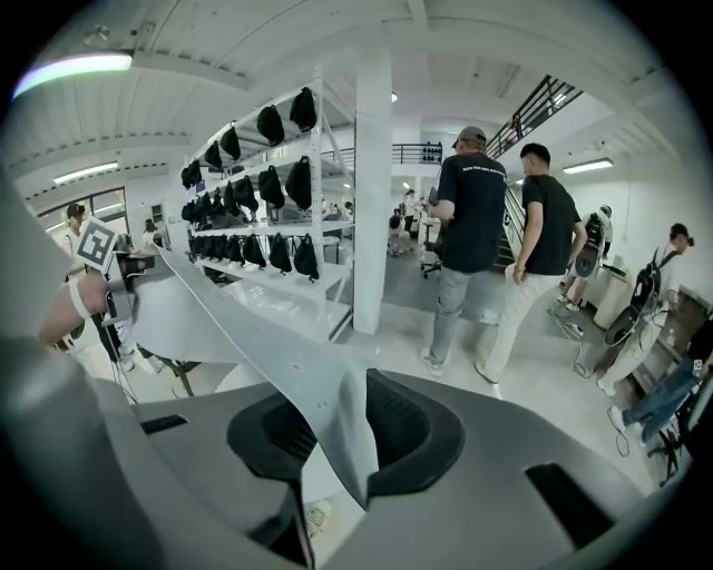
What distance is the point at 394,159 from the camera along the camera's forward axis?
4.817m

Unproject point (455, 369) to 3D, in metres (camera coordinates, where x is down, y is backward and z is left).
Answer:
(0.659, -1.163, -0.818)

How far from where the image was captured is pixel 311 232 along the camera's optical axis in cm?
90.6

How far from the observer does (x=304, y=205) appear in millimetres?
845

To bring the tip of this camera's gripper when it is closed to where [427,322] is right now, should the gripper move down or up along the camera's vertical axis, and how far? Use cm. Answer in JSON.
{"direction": "down", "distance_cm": 27.4}

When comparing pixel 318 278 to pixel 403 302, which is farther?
pixel 403 302

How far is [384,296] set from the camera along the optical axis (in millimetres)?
1747

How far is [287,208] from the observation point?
1.281m

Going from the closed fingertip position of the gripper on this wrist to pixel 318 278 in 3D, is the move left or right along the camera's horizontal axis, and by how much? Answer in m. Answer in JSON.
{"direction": "left", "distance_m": 0.207}

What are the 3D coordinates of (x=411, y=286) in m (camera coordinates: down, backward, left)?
(-0.008, -1.957, -0.695)

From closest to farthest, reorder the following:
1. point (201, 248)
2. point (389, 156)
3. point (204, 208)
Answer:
1. point (389, 156)
2. point (204, 208)
3. point (201, 248)

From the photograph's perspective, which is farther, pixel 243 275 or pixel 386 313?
pixel 386 313

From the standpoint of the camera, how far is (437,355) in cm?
110.8

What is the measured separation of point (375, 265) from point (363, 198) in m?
0.520

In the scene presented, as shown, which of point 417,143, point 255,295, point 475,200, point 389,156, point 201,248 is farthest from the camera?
point 417,143

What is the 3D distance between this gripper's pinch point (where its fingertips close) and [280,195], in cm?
105.2

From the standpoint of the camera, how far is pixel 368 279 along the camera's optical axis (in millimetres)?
1395

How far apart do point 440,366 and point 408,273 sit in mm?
1510

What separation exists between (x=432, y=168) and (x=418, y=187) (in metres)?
0.801

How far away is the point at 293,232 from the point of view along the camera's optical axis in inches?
37.18

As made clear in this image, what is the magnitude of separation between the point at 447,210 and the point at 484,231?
227 millimetres

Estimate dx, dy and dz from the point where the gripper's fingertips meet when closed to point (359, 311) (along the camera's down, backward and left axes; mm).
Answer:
(167, -1436, -59)

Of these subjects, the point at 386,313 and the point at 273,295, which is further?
the point at 273,295

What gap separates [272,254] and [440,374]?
1.455 meters

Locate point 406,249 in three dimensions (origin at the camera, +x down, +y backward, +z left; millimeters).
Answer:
(-844, -3651, -1179)

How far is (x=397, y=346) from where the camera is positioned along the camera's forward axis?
144.2 centimetres

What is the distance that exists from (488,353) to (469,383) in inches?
16.95
